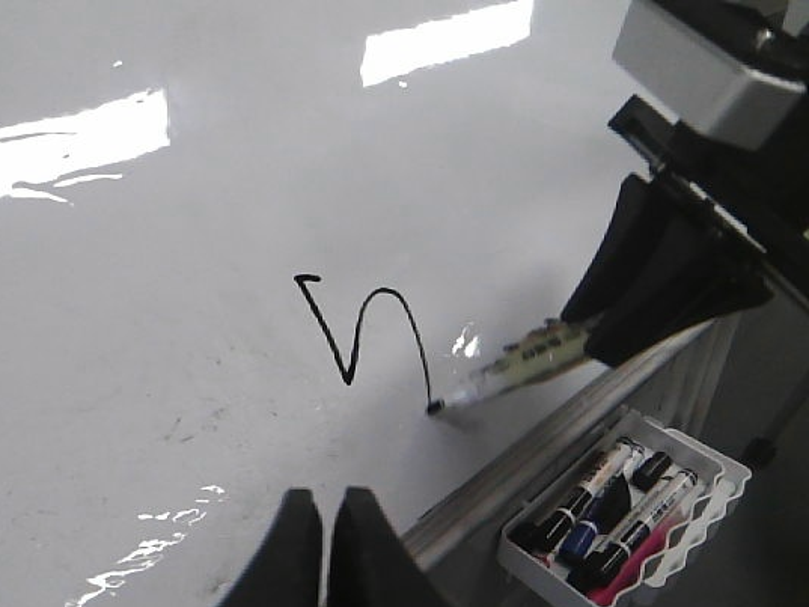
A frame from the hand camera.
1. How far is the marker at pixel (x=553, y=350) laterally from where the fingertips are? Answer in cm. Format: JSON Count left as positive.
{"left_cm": -10.5}
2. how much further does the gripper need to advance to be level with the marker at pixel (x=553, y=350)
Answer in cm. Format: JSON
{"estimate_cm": 21.2}
